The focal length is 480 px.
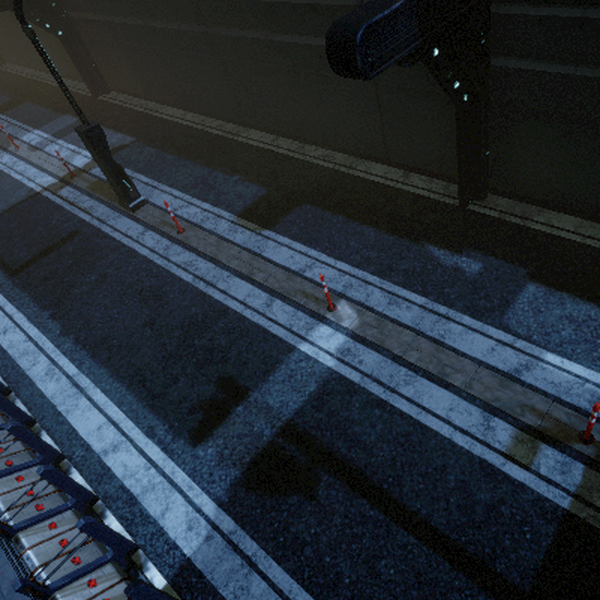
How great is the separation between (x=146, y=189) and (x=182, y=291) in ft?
17.1

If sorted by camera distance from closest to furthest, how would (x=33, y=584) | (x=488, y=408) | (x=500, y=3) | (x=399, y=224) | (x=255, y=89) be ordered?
1. (x=33, y=584)
2. (x=488, y=408)
3. (x=500, y=3)
4. (x=399, y=224)
5. (x=255, y=89)

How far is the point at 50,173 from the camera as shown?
17392mm

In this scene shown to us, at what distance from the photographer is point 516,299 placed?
335 inches

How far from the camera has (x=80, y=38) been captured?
792 inches

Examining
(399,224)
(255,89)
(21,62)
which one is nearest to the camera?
(399,224)

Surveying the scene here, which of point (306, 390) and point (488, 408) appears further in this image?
point (306, 390)

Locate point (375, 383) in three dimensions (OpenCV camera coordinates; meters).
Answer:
(1.33, 1.42, 8.18)

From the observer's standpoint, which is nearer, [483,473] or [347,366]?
[483,473]

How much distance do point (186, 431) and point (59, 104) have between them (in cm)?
1933

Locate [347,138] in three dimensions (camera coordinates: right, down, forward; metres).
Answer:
(1.37, -4.54, 13.25)

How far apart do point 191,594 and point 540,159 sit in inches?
384

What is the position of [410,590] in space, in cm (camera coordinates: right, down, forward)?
(141, 363, 603)

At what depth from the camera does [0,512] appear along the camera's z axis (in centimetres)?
768

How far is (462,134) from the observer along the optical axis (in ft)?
30.3

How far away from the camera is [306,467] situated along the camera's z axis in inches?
297

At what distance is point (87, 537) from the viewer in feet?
22.1

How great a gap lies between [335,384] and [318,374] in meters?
0.40

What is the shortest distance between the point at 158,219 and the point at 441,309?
8.33 meters

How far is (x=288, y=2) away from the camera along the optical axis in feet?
36.7

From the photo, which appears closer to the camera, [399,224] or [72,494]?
[72,494]

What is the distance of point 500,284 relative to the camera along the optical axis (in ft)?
29.0

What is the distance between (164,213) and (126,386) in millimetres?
5645
